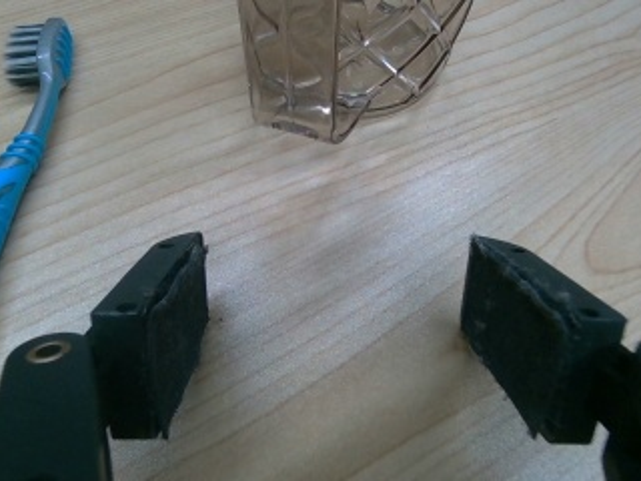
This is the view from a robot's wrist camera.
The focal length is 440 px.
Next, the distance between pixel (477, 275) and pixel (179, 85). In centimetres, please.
11.4
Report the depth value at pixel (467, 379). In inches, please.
4.0
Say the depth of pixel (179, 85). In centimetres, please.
14.5
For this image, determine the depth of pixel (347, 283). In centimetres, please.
11.3
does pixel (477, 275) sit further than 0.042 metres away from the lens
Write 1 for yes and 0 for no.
1
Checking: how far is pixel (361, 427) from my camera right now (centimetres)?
9.5
